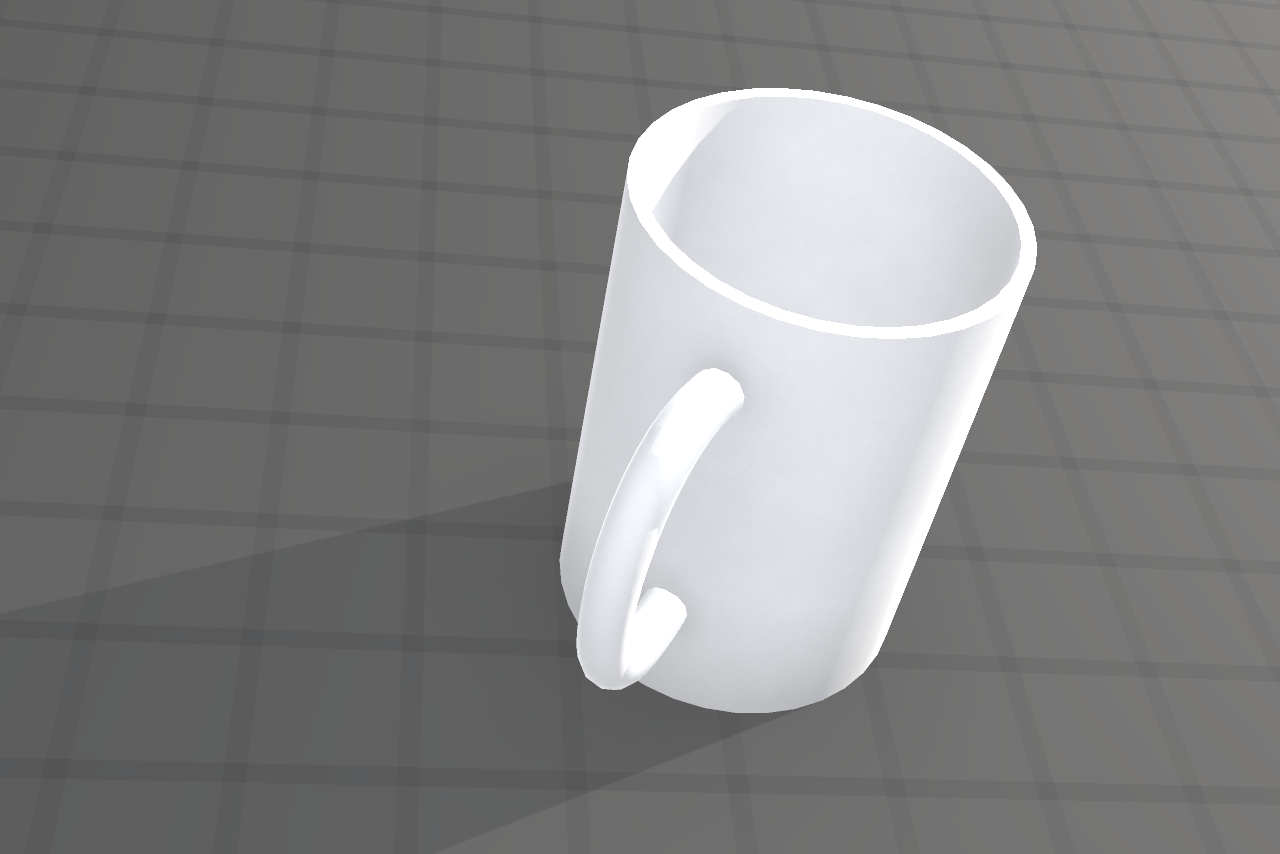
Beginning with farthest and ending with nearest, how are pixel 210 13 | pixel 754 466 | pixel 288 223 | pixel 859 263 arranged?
pixel 210 13 → pixel 288 223 → pixel 859 263 → pixel 754 466

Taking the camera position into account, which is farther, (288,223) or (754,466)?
(288,223)

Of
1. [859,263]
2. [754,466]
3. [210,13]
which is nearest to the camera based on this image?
[754,466]

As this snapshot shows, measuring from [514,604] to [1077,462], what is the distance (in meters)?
0.159

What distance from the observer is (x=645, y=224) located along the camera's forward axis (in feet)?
0.931

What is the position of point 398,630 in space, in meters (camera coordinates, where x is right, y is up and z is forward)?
(-0.052, -0.044, 0.344)

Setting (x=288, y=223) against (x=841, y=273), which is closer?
(x=841, y=273)

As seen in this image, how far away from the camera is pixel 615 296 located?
0.993ft

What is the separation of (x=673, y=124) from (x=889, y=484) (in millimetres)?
81

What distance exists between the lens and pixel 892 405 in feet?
0.928

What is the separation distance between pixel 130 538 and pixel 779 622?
0.475ft

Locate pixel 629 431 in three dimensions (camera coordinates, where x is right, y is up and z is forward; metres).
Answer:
(-0.002, -0.001, 0.308)

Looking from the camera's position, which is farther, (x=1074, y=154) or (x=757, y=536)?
(x=1074, y=154)

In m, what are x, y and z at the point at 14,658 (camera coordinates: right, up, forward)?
(-0.128, -0.047, 0.324)

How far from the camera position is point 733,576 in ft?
1.028

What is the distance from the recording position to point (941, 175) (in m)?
0.323

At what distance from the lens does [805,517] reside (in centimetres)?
30.0

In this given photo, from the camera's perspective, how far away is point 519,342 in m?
0.419

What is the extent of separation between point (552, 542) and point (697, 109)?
110 millimetres

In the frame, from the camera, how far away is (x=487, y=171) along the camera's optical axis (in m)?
0.473

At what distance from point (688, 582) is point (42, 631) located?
5.30 inches

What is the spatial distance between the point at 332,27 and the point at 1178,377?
0.939ft

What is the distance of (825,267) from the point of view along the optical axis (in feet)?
1.154
